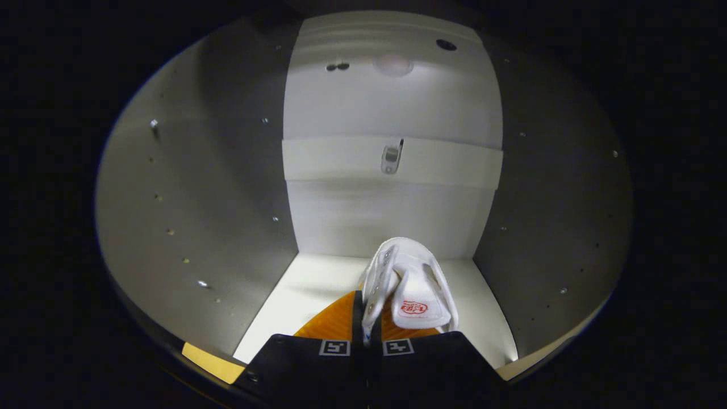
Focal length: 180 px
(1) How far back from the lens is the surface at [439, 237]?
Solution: around 31.2 cm
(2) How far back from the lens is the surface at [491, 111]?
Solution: around 21.7 cm
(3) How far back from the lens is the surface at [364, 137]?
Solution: around 25.3 cm
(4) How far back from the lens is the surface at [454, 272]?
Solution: around 31.0 cm
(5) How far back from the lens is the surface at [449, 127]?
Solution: around 23.7 cm
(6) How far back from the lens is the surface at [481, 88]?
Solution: around 20.1 cm
